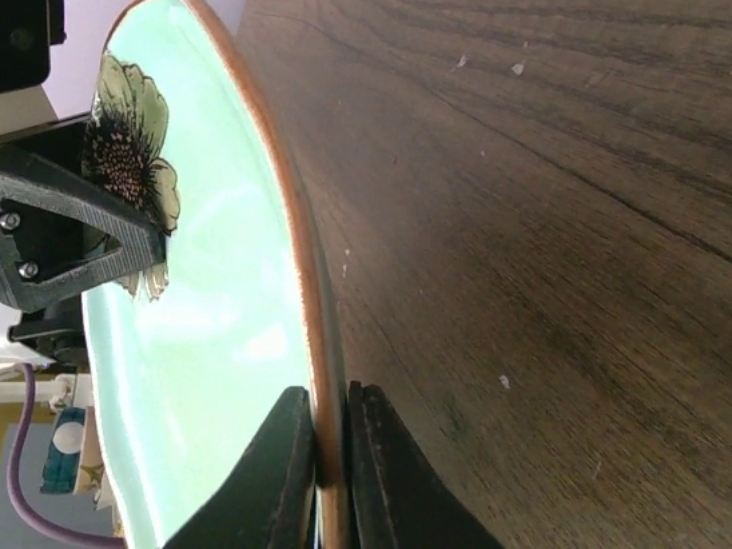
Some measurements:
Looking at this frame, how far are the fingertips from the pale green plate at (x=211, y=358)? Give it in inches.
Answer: 2.6
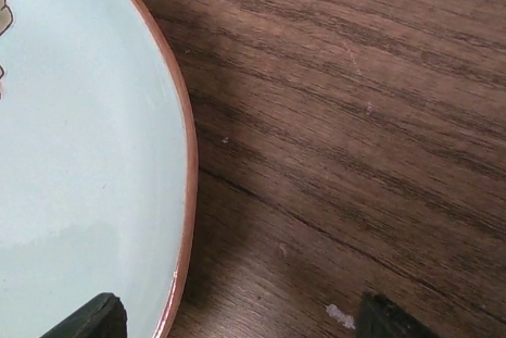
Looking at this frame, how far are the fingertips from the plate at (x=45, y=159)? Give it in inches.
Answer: 4.2
